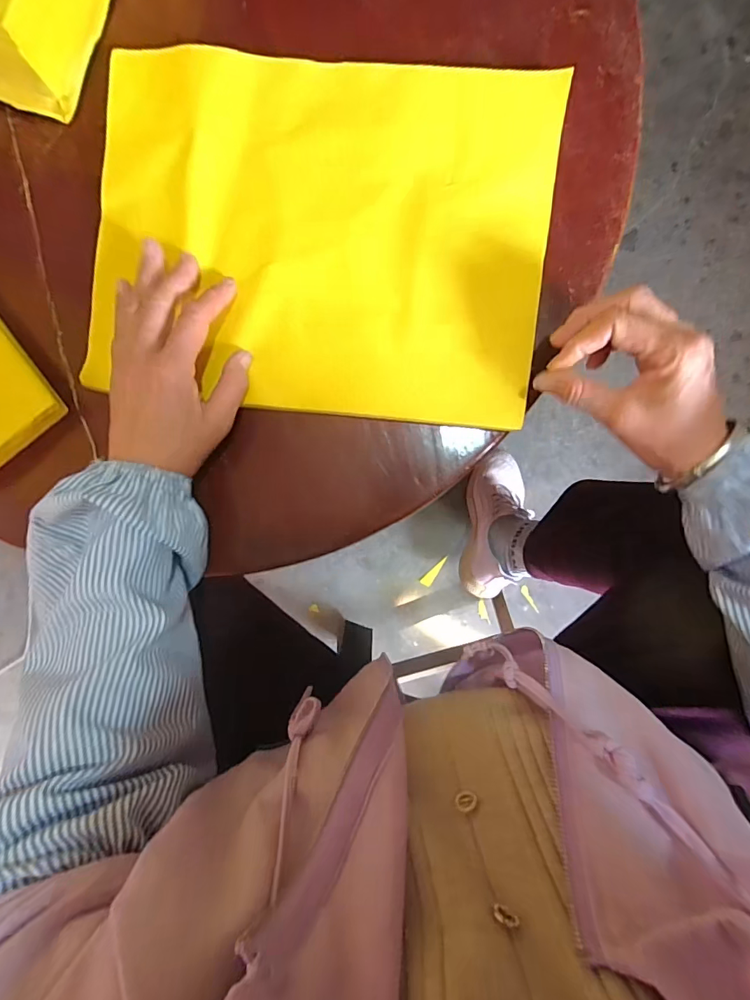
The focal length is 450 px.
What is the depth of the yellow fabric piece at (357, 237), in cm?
35.2
